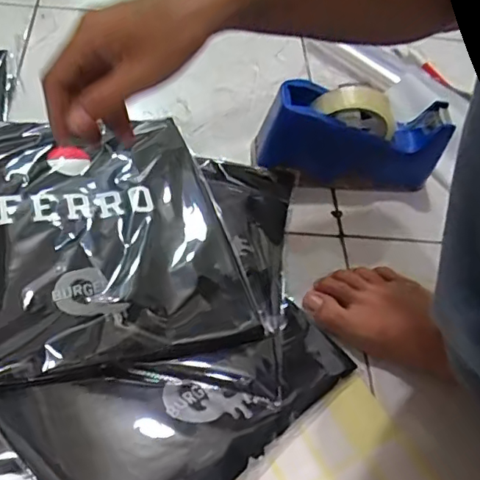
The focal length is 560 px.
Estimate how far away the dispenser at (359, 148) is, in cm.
63.7
